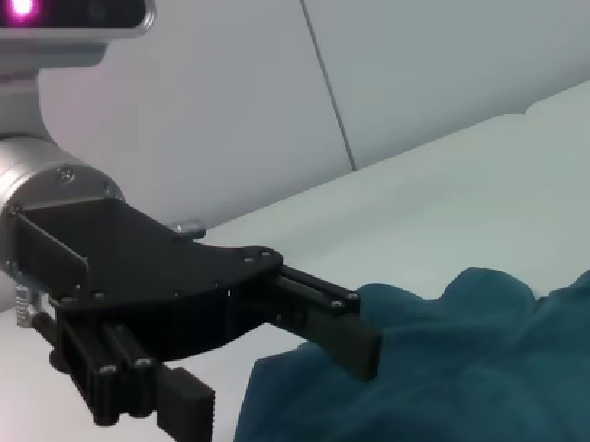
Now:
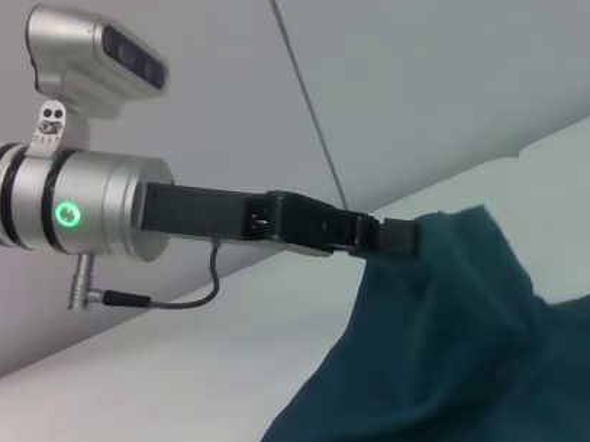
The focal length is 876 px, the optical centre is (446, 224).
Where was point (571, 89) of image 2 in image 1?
[581, 48]
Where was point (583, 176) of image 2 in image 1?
[587, 137]
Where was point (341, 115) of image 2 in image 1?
[348, 65]
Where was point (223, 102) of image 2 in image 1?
[231, 46]
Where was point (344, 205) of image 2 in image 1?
[349, 159]
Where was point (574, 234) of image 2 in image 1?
[575, 195]
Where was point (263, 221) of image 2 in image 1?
moved
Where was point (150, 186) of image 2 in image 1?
moved
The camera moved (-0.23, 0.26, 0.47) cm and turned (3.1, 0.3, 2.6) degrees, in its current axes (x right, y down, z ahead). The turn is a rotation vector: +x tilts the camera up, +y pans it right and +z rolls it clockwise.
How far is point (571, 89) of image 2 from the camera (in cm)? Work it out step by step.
In image 1: (581, 48)
Lens distortion: small
With the camera's turn undone = (581, 48) rotated by (-3.1, -0.3, -2.6) degrees = (568, 91)
Disparity in x = 568 - 571 = -3 px, too small to triangulate
Depth by eye: about 94.8 cm
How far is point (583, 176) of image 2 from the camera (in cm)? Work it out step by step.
In image 1: (587, 137)
Lens distortion: small
With the camera's turn undone = (587, 137) rotated by (-3.1, -0.3, -2.6) degrees = (579, 179)
Disparity in x = 579 - 583 = -4 px, too small to triangulate
Depth by eye: about 79.6 cm
